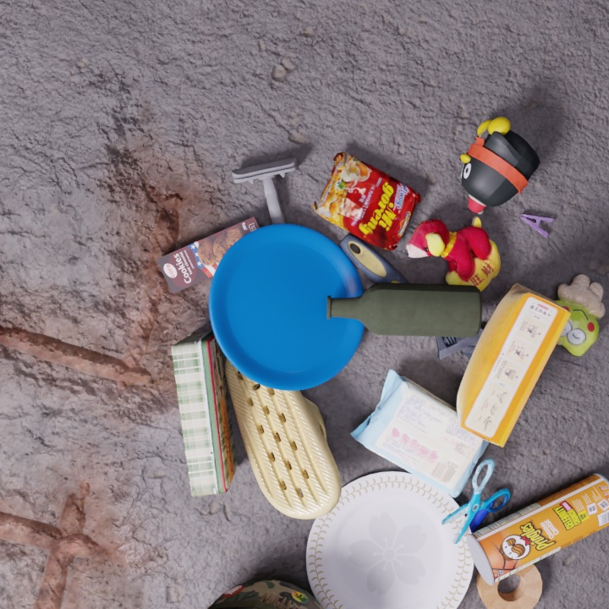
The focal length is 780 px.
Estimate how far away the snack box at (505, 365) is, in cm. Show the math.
Opposite edges: (539, 294), (469, 431)
Physical size parallel to the image plane ~ 20.7 cm
Size in the image = sqrt((539 - 469)**2 + (431 - 294)**2) = 154 px
Depth = focal length * physical size / size in the image = 780 * 20.7 / 154 = 104.8 cm
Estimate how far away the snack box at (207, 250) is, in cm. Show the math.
Opposite edges: (160, 270), (258, 227)
Physical size parallel to the image plane ~ 14.6 cm
Size in the image = sqrt((258 - 160)**2 + (270 - 227)**2) = 107 px
Depth = focal length * physical size / size in the image = 780 * 14.6 / 107 = 106.4 cm
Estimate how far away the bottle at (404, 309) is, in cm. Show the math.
Opposite edges: (327, 308), (481, 312)
Physical size parallel to the image plane ~ 21.0 cm
Size in the image = sqrt((481 - 327)**2 + (312 - 308)**2) = 154 px
Depth = focal length * physical size / size in the image = 780 * 21.0 / 154 = 106.4 cm
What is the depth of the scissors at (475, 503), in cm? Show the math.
Opposite edges: (454, 540), (510, 496)
Physical size parallel to the image plane ~ 10.3 cm
Size in the image = sqrt((510 - 454)**2 + (540 - 496)**2) = 71 px
Depth = focal length * physical size / size in the image = 780 * 10.3 / 71 = 113.2 cm
